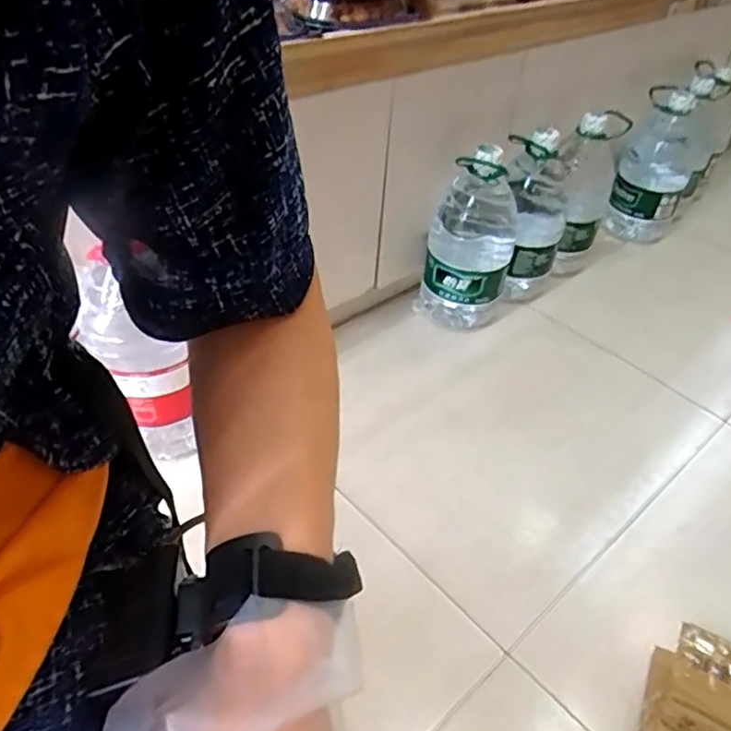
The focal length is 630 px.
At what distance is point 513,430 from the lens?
3.430 feet

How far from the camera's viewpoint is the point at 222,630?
0.770 feet

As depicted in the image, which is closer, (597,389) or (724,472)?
(724,472)

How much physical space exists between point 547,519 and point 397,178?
0.680 metres

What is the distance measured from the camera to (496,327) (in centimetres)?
122.1

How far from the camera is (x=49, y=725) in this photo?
240mm

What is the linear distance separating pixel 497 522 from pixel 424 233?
22.31 inches

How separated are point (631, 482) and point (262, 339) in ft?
2.563

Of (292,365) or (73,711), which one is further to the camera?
(292,365)

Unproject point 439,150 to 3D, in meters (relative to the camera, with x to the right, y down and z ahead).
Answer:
(0.130, -0.373, 1.090)

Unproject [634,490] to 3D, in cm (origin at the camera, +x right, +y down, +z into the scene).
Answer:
(39.5, 18.4, 91.0)

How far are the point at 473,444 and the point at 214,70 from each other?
88.2 cm

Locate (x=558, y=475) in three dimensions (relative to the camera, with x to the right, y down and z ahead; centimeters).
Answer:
(29.9, 17.1, 96.2)

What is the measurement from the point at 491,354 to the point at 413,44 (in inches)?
21.43

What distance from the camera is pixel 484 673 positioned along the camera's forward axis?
0.714m

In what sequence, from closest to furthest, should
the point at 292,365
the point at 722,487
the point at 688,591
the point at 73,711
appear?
the point at 73,711
the point at 292,365
the point at 688,591
the point at 722,487

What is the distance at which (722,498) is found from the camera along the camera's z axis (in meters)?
0.893

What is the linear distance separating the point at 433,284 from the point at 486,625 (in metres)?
0.615

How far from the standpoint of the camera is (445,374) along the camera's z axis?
1138mm

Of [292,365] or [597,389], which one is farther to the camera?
[597,389]

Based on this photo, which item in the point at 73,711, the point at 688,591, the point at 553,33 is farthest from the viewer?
the point at 553,33

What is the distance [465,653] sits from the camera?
0.729 m

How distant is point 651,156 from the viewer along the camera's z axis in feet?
4.556
